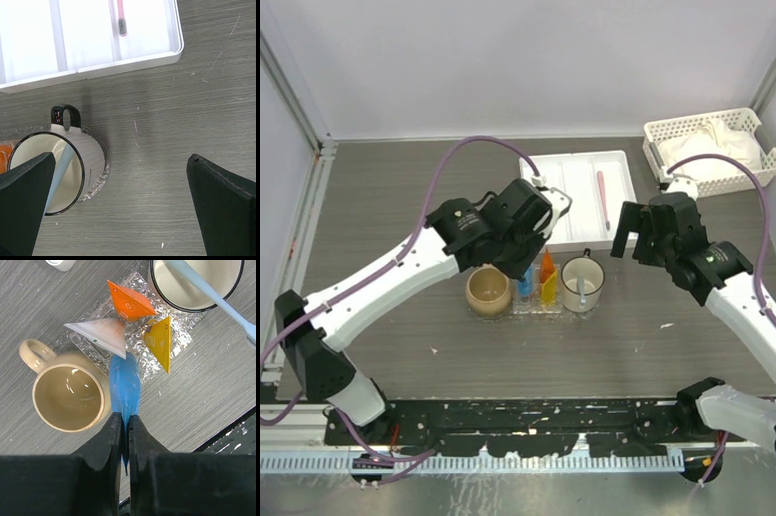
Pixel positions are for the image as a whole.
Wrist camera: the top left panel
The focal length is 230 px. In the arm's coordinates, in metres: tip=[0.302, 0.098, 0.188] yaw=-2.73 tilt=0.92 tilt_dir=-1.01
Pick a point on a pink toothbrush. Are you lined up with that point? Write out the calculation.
Pink toothbrush: pixel (120, 16)
Where the gripper would land if lowered vertically: (144, 147)
Gap right in the picture ≈ -0.032 m
Gap up in the picture ≈ 0.184 m
Picture right, in the arm's axes = (cos(yaw), sin(yaw)) = (cos(-2.73), sin(-2.73)) = (-0.916, -0.400)
Picture up, in the arm's axes = (-sin(yaw), cos(yaw)) = (0.400, -0.916)
Move = gap right * picture right + gap up * picture up = -0.032 * (-0.916, -0.400) + 0.184 * (0.400, -0.916) = (0.103, -0.156) m
New position = tip + move = (0.302, 0.098) + (0.103, -0.156) = (0.405, -0.058) m
Length of the move = sqrt(0.103^2 + (-0.156)^2) = 0.187 m
Lined up (within 0.02 m)? 0.187 >= 0.02, so no
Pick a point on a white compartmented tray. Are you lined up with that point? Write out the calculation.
White compartmented tray: pixel (28, 48)
Where the gripper would land if lowered vertically: (144, 147)
Gap right in the picture ≈ -0.174 m
Gap up in the picture ≈ 0.148 m
Picture right, in the arm's axes = (cos(yaw), sin(yaw)) = (cos(-2.73), sin(-2.73)) = (-0.916, -0.400)
Picture up, in the arm's axes = (-sin(yaw), cos(yaw)) = (0.400, -0.916)
Move = gap right * picture right + gap up * picture up = -0.174 * (-0.916, -0.400) + 0.148 * (0.400, -0.916) = (0.219, -0.066) m
New position = tip + move = (0.302, 0.098) + (0.219, -0.066) = (0.521, 0.032) m
Length of the move = sqrt(0.219^2 + (-0.066)^2) = 0.229 m
Lined up (within 0.02 m)? 0.229 >= 0.02, so no
